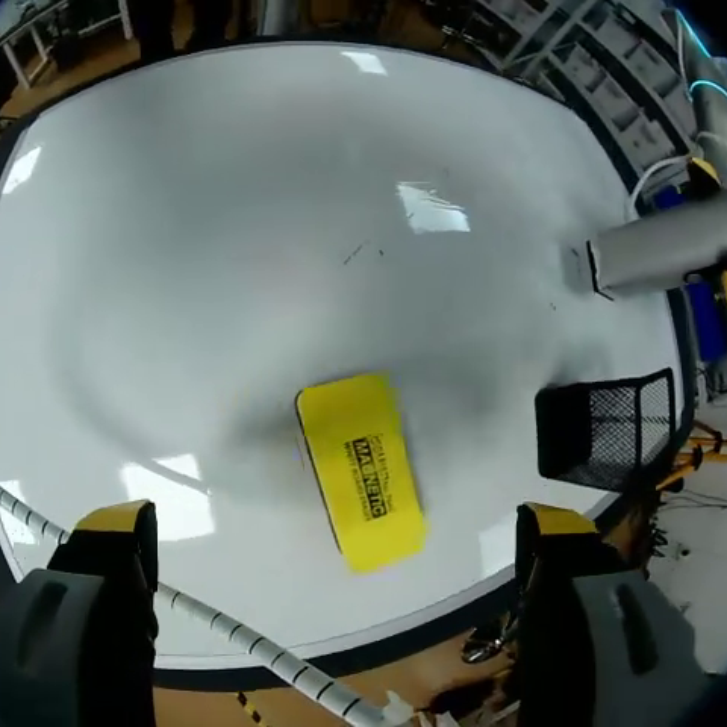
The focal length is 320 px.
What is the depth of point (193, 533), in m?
0.16
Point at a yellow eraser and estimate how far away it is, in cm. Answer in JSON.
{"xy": [350, 415], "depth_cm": 16.3}
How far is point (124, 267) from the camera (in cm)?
17.0
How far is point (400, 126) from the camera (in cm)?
22.0
